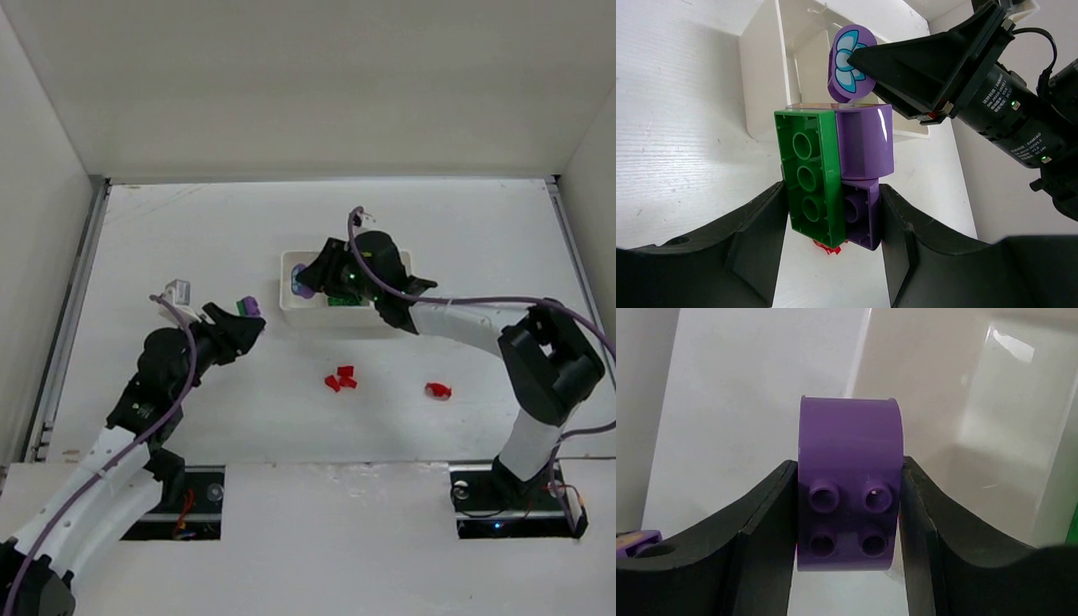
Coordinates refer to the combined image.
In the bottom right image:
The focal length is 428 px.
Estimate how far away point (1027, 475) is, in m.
0.23
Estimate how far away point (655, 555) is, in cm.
7.0
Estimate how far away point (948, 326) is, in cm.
23.0
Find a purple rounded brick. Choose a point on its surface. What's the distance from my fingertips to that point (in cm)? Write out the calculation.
Where the fingertips would meet: pixel (849, 467), depth: about 14.9 cm
Purple rounded brick: pixel (847, 433), depth: about 12.8 cm
Ahead = object depth - fingertip depth = 12.8 - 14.9 = -2.1 cm
Right of the fingertips: about 0.0 cm
Down from the fingertips: about -1.3 cm
Distance = sqrt(ahead^2 + right^2 + down^2) = sqrt((-2.1)^2 + 0.0^2 + (-1.3)^2) = 2.5 cm
